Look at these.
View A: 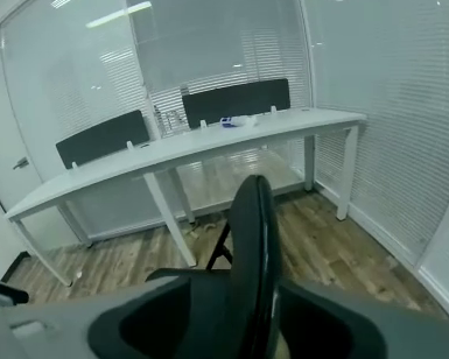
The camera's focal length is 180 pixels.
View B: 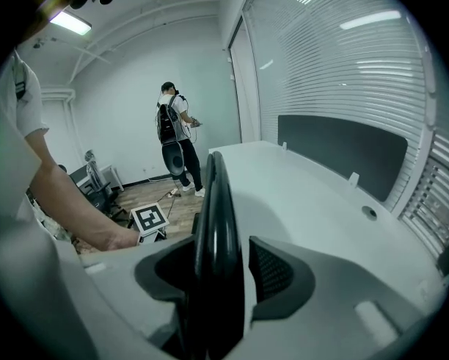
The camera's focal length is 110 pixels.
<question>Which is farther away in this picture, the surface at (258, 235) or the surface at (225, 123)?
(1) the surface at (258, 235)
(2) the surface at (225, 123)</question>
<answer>2</answer>
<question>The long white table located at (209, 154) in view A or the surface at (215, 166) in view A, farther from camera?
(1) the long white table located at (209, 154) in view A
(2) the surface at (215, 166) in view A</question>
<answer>2</answer>
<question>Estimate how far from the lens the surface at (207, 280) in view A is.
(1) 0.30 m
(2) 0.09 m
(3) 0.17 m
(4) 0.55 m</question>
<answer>4</answer>
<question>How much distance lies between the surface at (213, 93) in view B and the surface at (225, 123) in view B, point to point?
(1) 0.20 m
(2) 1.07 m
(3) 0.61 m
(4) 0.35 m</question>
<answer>3</answer>
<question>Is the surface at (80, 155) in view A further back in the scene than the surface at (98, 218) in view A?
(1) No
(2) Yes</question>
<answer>1</answer>
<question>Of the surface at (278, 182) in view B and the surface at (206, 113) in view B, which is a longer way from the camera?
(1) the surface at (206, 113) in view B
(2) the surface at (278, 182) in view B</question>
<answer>1</answer>
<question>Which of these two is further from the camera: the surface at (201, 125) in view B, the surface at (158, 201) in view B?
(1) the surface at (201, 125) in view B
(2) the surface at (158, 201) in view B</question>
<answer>1</answer>
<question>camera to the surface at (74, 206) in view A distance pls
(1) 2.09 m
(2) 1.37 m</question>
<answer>2</answer>
